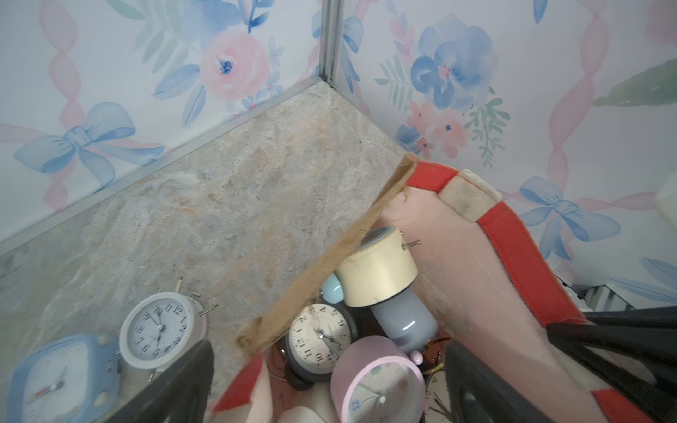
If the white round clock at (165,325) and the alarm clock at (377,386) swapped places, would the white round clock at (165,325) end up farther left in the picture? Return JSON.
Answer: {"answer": "no"}
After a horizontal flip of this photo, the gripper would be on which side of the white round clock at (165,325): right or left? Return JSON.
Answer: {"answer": "left"}
